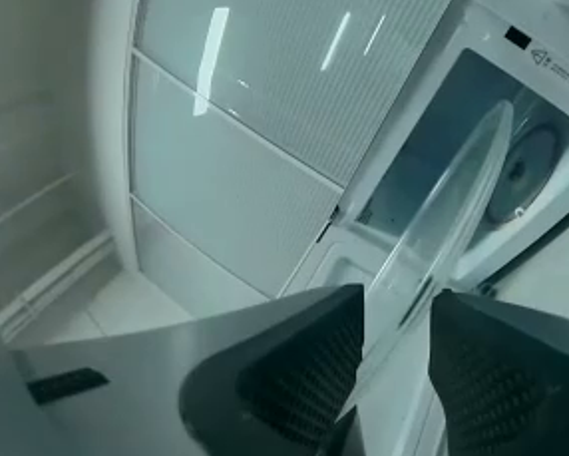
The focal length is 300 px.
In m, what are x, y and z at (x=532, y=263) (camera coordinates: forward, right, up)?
(0.301, 0.298, -0.065)

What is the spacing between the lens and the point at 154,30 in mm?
1323

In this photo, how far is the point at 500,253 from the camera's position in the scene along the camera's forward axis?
12.83 inches

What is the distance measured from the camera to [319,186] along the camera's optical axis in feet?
4.305

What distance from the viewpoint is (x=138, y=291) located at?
318.9 cm

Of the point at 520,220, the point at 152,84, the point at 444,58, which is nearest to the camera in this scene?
the point at 444,58

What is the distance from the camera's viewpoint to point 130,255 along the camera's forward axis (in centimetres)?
308.9

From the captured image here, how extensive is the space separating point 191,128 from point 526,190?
1.528 meters

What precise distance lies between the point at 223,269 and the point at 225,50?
1426 mm

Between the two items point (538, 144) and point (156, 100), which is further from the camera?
point (156, 100)

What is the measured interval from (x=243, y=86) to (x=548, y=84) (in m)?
1.215

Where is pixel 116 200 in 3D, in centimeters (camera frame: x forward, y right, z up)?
(254.9, -139.0, 16.7)

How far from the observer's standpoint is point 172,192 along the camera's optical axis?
1.972m

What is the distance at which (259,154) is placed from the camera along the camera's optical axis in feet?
4.539

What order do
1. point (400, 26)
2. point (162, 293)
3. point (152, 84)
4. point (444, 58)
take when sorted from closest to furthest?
1. point (444, 58)
2. point (400, 26)
3. point (152, 84)
4. point (162, 293)

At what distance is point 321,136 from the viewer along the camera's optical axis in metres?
1.158

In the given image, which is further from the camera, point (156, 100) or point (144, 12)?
point (156, 100)

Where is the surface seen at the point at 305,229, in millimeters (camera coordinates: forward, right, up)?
(1525, 100, -11)

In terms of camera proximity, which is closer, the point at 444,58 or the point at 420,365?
the point at 444,58

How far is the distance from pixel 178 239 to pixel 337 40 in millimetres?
1820

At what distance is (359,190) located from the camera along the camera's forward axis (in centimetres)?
36.8

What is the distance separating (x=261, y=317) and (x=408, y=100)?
0.251m

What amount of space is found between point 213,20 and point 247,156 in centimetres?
61.5
